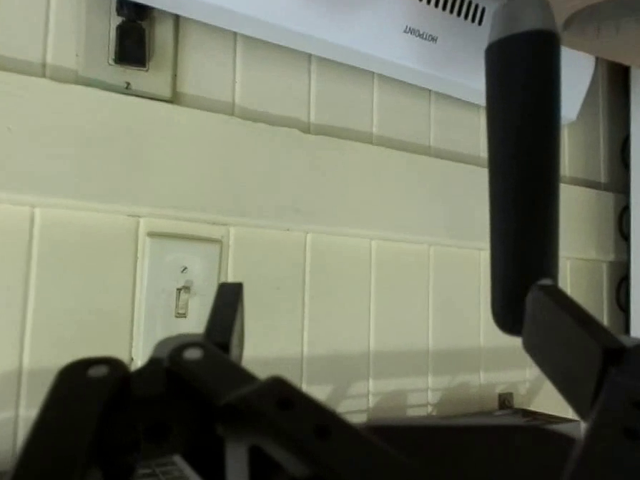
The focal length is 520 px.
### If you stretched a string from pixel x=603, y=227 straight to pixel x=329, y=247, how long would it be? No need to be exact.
roughly 0.45 m

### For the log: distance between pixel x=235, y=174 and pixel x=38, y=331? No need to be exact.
roughly 0.21 m

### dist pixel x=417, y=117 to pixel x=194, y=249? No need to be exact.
roughly 0.31 m

